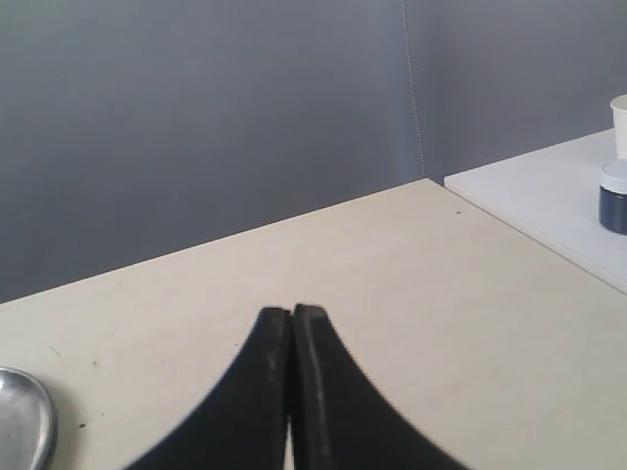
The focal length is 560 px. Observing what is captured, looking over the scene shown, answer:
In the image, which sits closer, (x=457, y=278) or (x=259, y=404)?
(x=259, y=404)

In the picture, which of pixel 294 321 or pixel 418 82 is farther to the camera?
pixel 418 82

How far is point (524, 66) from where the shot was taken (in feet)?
3.354

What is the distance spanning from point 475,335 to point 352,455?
17.12 inches

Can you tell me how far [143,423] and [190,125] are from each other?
1.972 feet

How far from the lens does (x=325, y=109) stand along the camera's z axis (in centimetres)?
98.6

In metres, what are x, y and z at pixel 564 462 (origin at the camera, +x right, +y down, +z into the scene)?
(0.153, 0.138, 0.363)

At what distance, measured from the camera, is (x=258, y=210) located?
40.63 inches

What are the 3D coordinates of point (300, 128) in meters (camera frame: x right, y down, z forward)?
(-0.023, -0.189, 0.990)

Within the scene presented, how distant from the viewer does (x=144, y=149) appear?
36.90 inches

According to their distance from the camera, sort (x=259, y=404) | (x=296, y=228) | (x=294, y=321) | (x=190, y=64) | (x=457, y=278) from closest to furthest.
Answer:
(x=259, y=404)
(x=294, y=321)
(x=457, y=278)
(x=296, y=228)
(x=190, y=64)

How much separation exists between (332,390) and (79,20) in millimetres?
899

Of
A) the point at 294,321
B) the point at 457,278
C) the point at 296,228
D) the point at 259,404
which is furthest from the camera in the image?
the point at 296,228

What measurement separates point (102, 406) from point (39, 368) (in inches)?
4.00

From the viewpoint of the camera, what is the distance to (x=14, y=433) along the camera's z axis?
0.451 m

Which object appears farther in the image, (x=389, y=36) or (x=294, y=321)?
(x=389, y=36)

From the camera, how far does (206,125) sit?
3.106ft

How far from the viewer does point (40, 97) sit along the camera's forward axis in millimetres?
864

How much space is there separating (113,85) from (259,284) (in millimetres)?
483

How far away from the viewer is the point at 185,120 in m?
0.935

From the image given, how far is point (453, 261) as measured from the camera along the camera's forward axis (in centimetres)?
58.3

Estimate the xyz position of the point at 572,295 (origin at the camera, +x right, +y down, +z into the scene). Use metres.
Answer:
(0.224, 0.052, 0.505)

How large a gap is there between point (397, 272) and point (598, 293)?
0.178m
